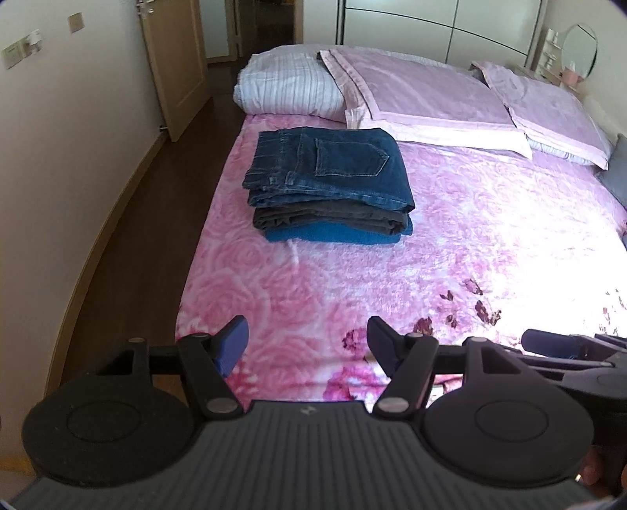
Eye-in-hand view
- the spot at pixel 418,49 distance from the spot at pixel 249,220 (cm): 216.0
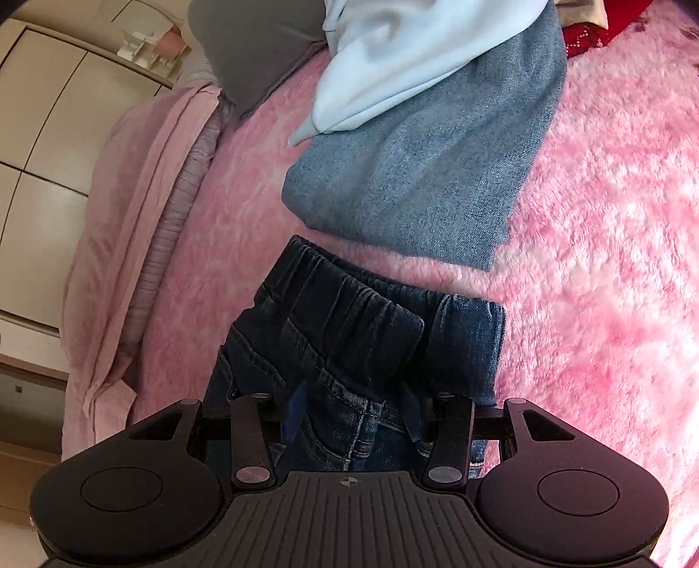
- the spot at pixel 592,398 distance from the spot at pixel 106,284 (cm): 69.5
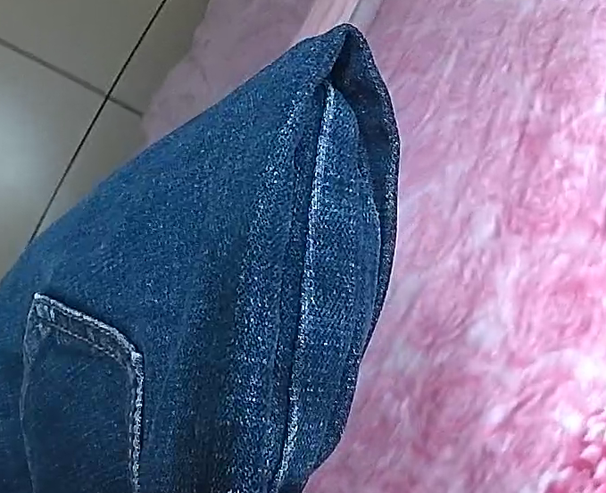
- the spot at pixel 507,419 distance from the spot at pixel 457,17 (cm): 63.2
